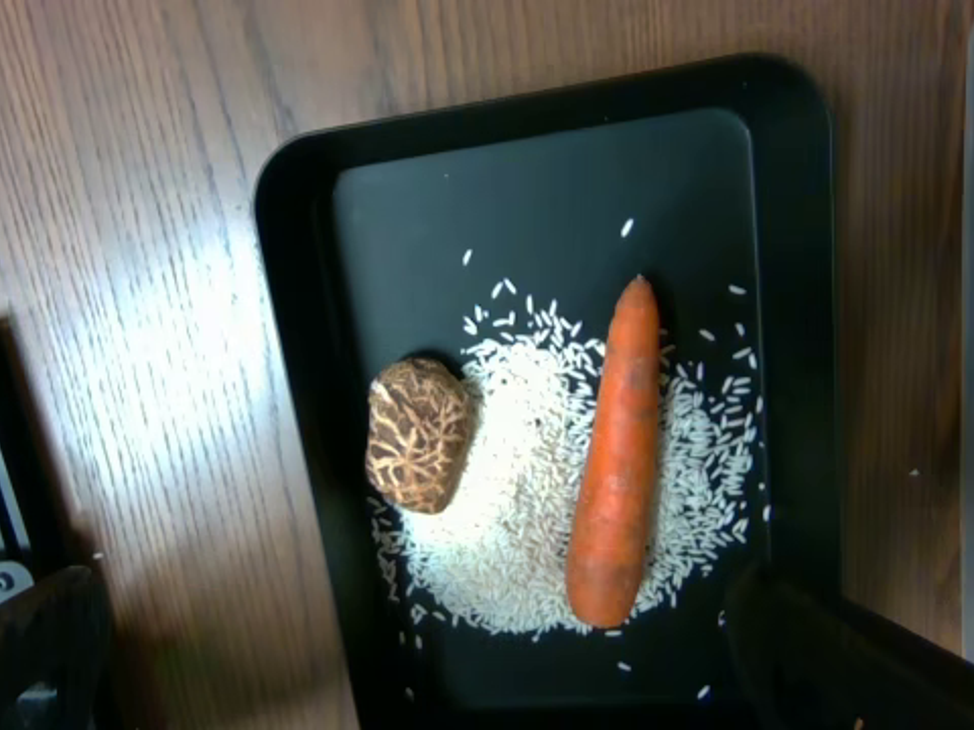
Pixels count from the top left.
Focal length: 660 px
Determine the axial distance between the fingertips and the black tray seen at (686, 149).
roughly 0.177 m
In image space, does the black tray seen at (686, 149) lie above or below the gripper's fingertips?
above
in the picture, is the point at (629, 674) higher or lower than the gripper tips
lower
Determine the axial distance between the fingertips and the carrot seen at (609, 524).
roughly 0.127 m
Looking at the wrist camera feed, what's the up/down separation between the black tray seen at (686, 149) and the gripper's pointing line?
up by 0.039 m
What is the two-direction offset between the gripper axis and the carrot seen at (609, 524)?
right by 0.073 m / down by 0.091 m
